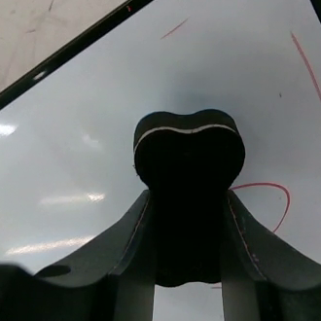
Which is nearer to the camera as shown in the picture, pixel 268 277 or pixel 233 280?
pixel 268 277

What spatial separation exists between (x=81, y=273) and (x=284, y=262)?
0.042 metres

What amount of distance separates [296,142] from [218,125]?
65mm

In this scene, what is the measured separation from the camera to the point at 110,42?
16.4 cm

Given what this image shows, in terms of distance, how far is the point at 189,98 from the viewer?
170 millimetres

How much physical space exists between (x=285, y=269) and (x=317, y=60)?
12.4 cm

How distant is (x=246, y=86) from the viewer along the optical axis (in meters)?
0.169

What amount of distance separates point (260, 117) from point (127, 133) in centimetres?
6.2

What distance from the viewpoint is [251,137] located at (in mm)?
177

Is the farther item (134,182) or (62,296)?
(134,182)

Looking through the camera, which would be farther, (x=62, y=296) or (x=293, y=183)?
(x=293, y=183)

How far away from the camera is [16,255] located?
0.641ft

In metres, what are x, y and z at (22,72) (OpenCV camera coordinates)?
(-0.122, -0.078, 0.346)

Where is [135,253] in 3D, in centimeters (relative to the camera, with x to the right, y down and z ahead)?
(-0.5, 2.1, 8.7)

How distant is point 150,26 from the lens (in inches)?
6.33

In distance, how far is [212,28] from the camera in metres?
0.160

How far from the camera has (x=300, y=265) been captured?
0.077 m
